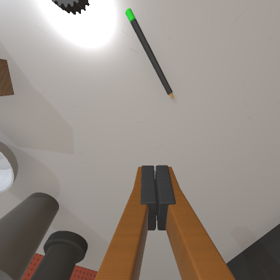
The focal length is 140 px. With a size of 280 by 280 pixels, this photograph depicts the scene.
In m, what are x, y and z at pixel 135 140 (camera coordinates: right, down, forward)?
(-0.007, 0.002, 0.220)

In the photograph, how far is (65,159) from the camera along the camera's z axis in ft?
0.791

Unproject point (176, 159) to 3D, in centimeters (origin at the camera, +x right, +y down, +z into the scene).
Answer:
(5.9, 3.1, 22.8)

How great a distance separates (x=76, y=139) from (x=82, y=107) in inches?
2.03

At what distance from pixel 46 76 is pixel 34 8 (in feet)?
0.228

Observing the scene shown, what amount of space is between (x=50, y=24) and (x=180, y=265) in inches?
9.76

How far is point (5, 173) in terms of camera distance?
9.88 inches

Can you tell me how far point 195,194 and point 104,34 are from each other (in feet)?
0.916

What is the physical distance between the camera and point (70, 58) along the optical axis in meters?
0.181

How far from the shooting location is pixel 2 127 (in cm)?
22.5

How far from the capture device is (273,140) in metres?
0.205

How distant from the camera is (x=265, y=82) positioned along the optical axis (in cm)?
17.5

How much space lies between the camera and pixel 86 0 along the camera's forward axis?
0.150 m

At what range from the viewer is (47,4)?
0.529 ft

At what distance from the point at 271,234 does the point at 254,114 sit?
261 mm

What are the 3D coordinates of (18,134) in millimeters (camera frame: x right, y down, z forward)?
(-189, -8, 228)

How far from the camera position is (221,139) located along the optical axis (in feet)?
0.688
